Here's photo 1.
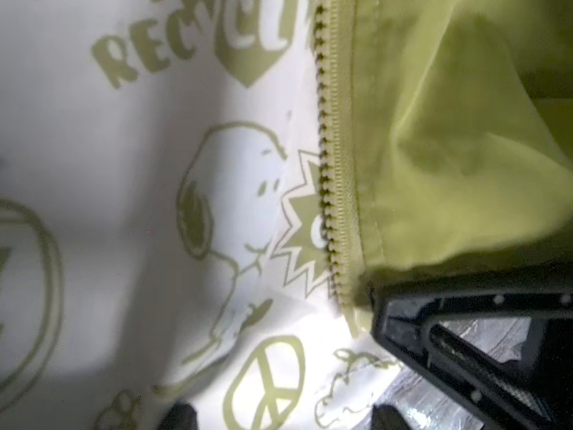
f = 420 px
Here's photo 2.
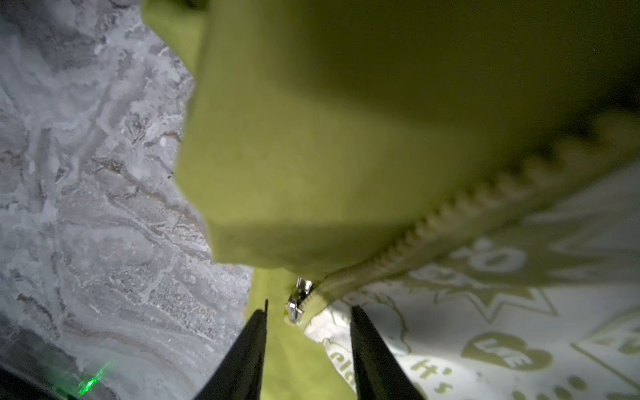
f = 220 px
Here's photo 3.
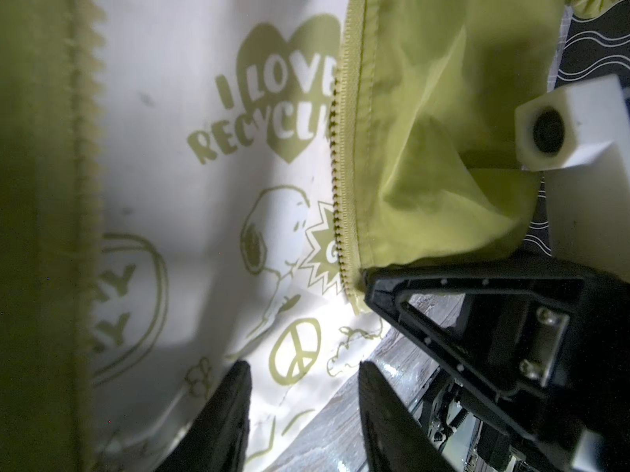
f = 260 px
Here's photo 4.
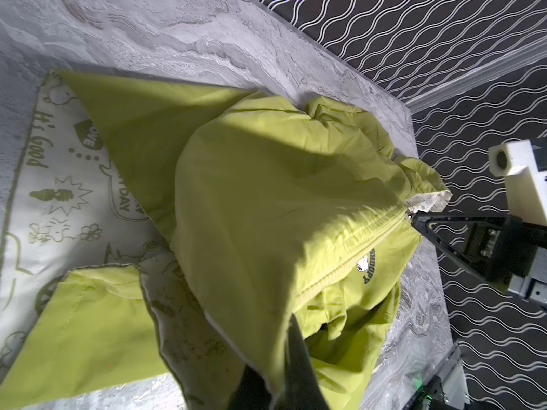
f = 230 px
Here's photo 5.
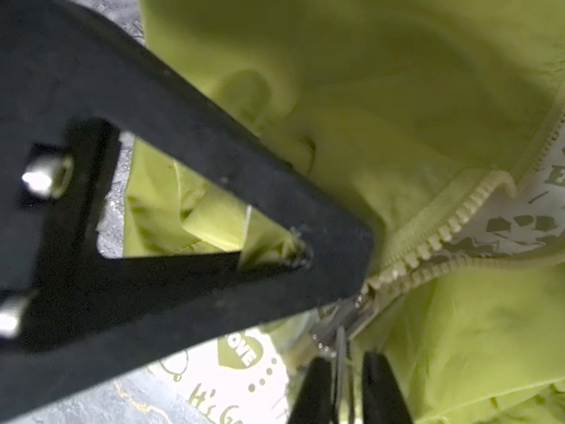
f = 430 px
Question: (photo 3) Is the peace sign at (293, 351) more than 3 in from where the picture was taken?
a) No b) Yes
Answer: b) Yes

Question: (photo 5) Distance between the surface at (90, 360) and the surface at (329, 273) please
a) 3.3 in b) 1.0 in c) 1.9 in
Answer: c) 1.9 in

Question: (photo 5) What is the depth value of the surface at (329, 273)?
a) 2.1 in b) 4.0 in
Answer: b) 4.0 in

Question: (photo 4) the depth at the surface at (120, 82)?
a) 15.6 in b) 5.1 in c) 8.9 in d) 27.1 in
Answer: c) 8.9 in

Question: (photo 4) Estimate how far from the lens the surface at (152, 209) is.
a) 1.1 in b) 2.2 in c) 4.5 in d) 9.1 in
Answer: d) 9.1 in

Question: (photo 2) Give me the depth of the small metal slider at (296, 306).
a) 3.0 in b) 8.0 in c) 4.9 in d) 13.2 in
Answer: c) 4.9 in

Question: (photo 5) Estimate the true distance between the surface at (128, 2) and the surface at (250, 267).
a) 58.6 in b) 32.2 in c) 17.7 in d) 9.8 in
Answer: d) 9.8 in

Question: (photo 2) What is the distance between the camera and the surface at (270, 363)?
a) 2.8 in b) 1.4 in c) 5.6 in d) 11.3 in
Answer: c) 5.6 in

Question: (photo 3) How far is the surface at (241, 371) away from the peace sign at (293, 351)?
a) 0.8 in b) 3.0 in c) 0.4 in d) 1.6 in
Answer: d) 1.6 in

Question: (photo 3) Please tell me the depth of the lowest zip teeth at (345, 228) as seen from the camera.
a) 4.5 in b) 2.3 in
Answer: a) 4.5 in

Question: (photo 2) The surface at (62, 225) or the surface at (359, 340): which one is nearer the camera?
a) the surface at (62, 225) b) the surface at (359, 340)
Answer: b) the surface at (359, 340)

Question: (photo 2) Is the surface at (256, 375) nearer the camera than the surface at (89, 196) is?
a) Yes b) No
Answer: a) Yes

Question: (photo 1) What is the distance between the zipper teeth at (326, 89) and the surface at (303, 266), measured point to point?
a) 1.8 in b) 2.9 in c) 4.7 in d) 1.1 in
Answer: a) 1.8 in

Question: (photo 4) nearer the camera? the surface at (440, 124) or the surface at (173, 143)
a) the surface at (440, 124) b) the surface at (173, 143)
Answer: b) the surface at (173, 143)

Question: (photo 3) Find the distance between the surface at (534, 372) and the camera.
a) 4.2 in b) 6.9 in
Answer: a) 4.2 in

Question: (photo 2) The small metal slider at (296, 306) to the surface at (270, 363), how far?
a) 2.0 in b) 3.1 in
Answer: a) 2.0 in

